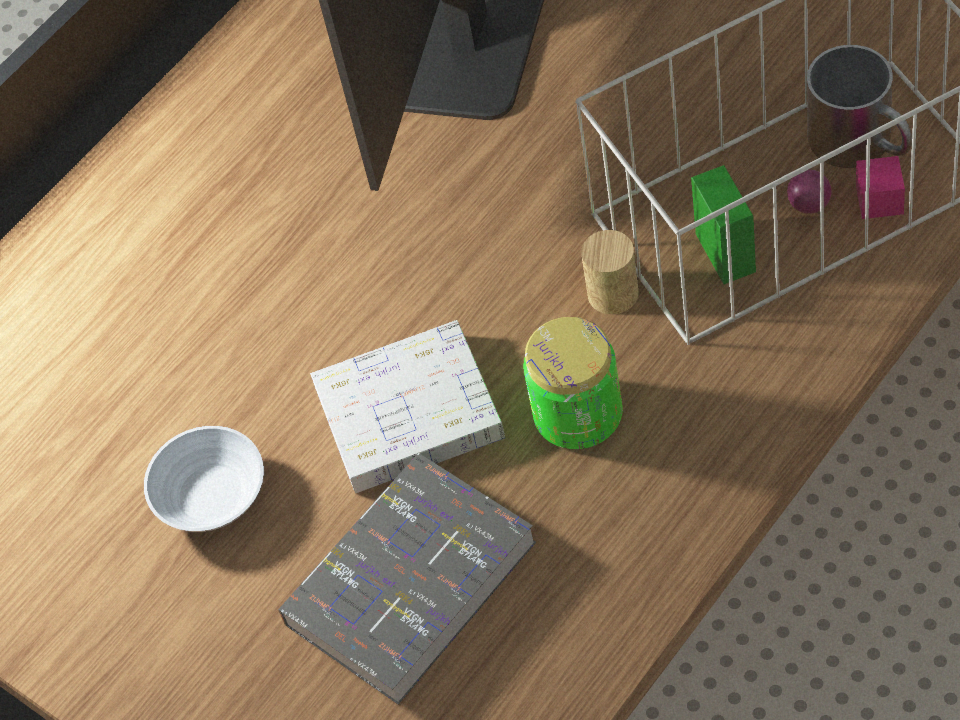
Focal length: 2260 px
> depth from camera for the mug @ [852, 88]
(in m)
2.25 m
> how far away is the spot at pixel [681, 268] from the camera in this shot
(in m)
2.04 m
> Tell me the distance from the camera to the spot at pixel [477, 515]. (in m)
2.03 m
